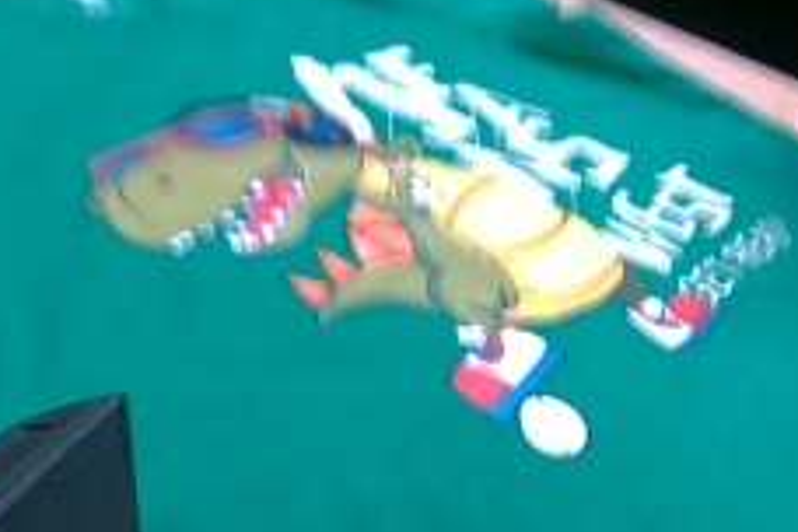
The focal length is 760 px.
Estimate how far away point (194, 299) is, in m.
0.207
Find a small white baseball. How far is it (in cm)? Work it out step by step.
Position in the image: (554, 425)
Edges: (523, 427), (586, 427)
Size in the image = 586 − 523 = 63 px
Physical size ≈ 1.6 cm
Depth = focal length × physical size / size in the image = 760 × 1.6 / 63 = 19.3 cm
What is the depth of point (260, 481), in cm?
16.6
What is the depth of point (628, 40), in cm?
40.0
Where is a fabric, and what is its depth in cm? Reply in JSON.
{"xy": [505, 320], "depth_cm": 21.8}
